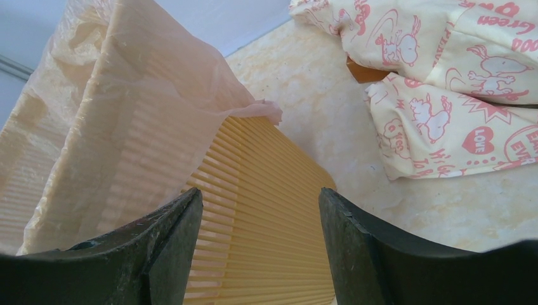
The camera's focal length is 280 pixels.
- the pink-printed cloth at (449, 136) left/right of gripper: Right.
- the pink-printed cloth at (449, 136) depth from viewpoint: 9.5 inches.
